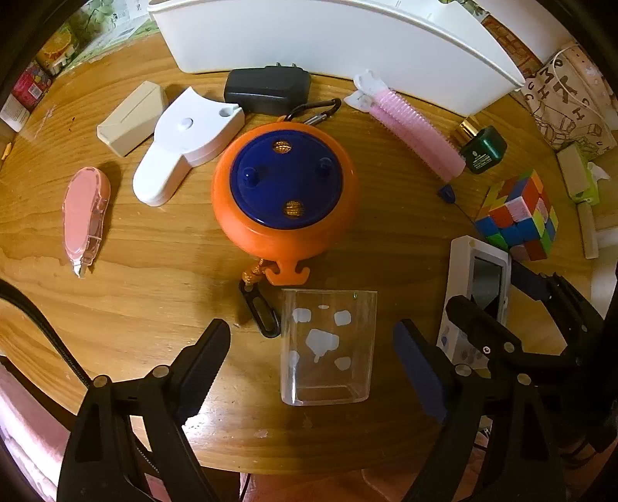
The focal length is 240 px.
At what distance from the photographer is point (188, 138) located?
0.117 meters

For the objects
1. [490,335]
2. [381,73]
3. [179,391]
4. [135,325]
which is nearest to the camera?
[179,391]

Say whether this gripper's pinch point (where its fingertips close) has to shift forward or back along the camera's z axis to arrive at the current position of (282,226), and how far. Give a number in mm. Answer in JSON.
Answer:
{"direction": "back", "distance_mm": 27}

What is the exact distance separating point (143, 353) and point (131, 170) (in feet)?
0.419

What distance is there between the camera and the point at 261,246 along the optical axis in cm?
10.5

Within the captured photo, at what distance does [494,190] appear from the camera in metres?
0.159

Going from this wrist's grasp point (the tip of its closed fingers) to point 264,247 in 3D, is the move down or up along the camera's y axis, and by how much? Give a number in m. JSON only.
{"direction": "up", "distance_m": 0.040}

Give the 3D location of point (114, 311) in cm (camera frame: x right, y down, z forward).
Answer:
(-13.0, 3.6, 11.6)

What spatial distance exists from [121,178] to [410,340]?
0.206 meters

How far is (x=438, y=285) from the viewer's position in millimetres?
148

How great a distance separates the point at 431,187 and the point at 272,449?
219 millimetres

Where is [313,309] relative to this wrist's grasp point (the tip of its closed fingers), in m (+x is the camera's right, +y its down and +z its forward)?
(0.003, -0.005, 0.004)

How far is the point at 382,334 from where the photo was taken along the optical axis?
0.139 m

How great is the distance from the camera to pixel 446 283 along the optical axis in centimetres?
15.0

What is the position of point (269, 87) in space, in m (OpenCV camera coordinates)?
(-0.026, -0.111, 0.124)

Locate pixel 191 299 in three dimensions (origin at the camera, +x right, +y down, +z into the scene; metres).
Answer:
(-0.069, 0.024, 0.126)

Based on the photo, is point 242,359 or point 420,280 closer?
point 242,359

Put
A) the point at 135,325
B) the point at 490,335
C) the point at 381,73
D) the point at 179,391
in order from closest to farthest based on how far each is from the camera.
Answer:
the point at 179,391 < the point at 490,335 < the point at 135,325 < the point at 381,73

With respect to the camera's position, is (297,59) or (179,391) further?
(297,59)

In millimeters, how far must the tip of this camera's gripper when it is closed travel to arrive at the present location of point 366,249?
55

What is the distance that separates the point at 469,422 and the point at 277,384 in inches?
4.29

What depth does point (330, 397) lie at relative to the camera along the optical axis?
0.116 metres

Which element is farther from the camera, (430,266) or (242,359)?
(430,266)

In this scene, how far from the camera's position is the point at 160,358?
0.118 metres

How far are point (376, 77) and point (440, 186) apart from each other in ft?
0.319

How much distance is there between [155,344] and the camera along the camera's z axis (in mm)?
118

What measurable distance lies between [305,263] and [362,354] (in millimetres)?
63
